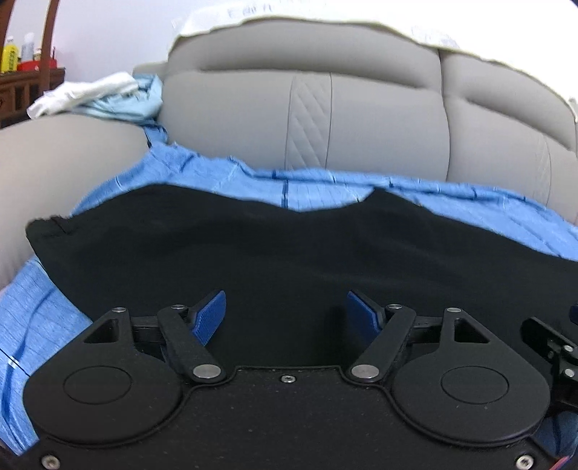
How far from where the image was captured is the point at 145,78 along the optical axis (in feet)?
1.99

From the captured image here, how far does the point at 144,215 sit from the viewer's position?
24.3cm

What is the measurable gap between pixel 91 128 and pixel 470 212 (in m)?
0.69

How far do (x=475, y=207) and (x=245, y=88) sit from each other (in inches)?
20.51

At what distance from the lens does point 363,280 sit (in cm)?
18.8

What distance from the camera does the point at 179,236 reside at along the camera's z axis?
219 millimetres

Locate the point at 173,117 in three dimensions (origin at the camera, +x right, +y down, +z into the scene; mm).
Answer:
(-262, -248, 535)

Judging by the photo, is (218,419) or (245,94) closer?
(218,419)

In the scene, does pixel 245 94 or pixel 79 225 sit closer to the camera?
pixel 79 225

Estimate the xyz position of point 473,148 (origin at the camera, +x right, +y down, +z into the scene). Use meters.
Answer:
(0.440, -0.186, 0.507)

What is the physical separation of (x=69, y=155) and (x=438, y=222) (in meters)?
0.52

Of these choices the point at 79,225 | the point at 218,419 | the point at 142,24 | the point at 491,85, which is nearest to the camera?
the point at 218,419

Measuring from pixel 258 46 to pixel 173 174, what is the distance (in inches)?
13.39

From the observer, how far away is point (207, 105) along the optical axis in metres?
0.52

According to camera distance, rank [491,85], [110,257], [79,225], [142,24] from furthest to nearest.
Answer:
[142,24] > [491,85] > [79,225] > [110,257]

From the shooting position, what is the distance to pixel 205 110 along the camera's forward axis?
0.52 meters

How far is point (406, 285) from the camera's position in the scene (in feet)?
0.61

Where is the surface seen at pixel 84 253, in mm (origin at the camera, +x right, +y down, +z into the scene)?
(-174, 23, 180)

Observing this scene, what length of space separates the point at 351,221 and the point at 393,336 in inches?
7.17

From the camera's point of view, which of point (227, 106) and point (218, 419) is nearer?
point (218, 419)

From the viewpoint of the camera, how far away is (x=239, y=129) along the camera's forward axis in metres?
0.52

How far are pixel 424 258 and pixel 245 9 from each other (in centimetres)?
66.6

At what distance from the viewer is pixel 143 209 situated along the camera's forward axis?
25.3 cm
